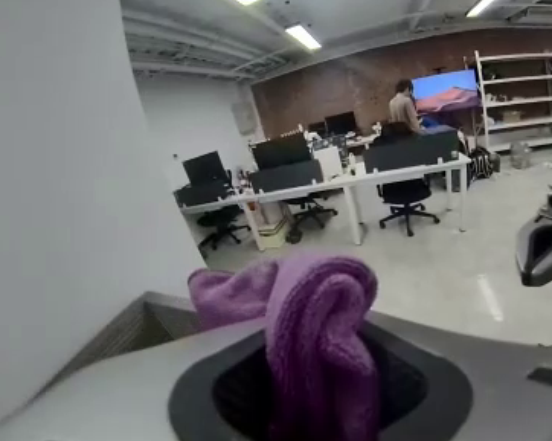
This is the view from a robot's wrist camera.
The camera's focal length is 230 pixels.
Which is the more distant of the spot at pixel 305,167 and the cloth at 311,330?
The spot at pixel 305,167
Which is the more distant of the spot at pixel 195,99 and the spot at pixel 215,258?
The spot at pixel 195,99
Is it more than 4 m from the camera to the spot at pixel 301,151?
Nope
